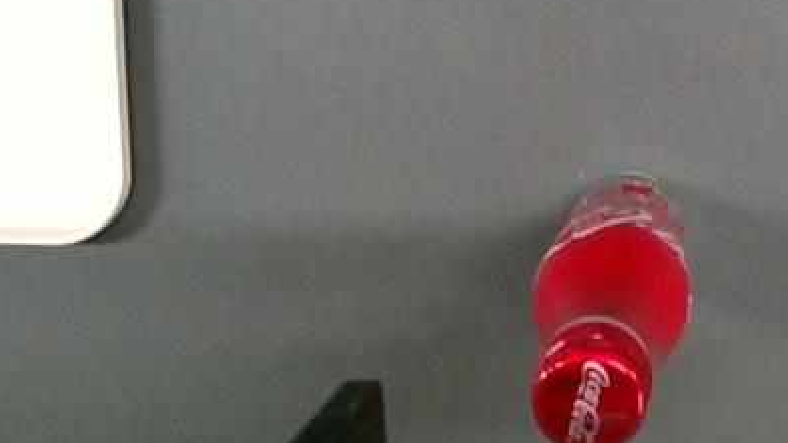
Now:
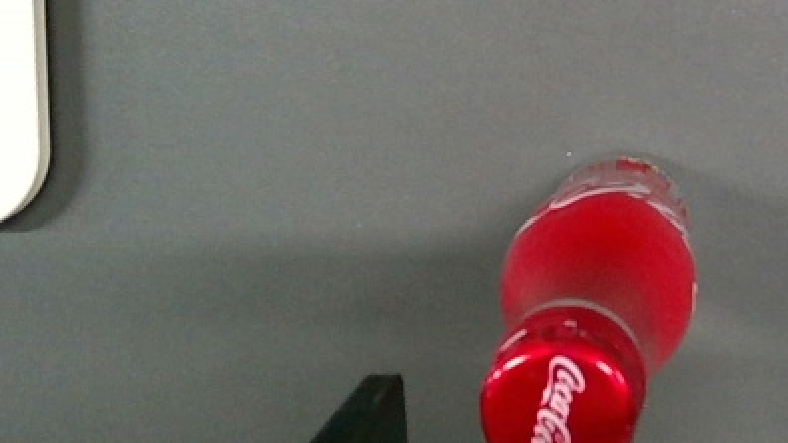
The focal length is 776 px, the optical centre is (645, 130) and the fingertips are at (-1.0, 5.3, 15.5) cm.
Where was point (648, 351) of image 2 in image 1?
[654, 353]
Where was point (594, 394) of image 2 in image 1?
[615, 389]
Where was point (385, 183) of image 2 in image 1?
[422, 200]
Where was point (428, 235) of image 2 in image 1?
[459, 245]
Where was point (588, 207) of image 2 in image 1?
[604, 237]
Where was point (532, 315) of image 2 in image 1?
[567, 329]
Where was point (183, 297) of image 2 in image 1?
[248, 298]
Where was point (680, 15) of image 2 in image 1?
[677, 54]
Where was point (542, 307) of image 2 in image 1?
[574, 322]
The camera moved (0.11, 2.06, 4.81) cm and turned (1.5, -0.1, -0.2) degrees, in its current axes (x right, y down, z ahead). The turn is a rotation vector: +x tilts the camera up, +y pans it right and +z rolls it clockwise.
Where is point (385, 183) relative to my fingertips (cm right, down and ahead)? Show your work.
In image 1: (422, 200)
Lens distortion: small
With the camera's turn undone = (422, 200) rotated by (-1.5, 0.1, 0.2) degrees = (423, 220)
Parallax in x = 423 - 385 = 38 px
Pixels from centre = 423 - 645 = -222 px
Depth = (focal length * move right - pixels from centre * move ahead) / parallax = (776 * 0.11 - (-222) * 4.81) / 38 = (85.36 - (-1067.82)) / 38 = 1153.18 / 38 = 30.3 cm
Right of the camera = (x - centre x) * depth / focal length = (385 - 645) * 30.3 / 776 = -10.2 cm
Down from the camera = (y - centre y) * depth / focal length = (183 - 130) * 30.3 / 776 = 2.1 cm
From the fingertips = (right, down, depth) - fingertips = (-10.2, 2.1, 30.3) - (-1.0, 5.3, 15.5) = (-9.2, -3.2, 14.8) cm
If I closed now, would that point be between the fingertips? no
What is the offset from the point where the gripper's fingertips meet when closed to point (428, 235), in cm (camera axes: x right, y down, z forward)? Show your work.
In image 1: (459, 245)
Lens distortion: small
With the camera's turn undone = (459, 245) rotated by (-1.5, 0.1, 0.2) degrees = (459, 265)
Parallax in x = 459 - 428 = 31 px
Pixels from centre = 459 - 645 = -186 px
Depth = (focal length * move right - pixels from centre * move ahead) / parallax = (776 * 0.11 - (-186) * 4.81) / 31 = (85.36 - (-894.66)) / 31 = 980.02 / 31 = 31.6 cm
Right of the camera = (x - centre x) * depth / focal length = (428 - 645) * 31.6 / 776 = -8.8 cm
Down from the camera = (y - centre y) * depth / focal length = (235 - 130) * 31.6 / 776 = 4.3 cm
From the fingertips = (right, down, depth) - fingertips = (-8.8, 4.3, 31.6) - (-1.0, 5.3, 15.5) = (-7.8, -1.0, 16.1) cm
If I closed now, would that point be between the fingertips? no
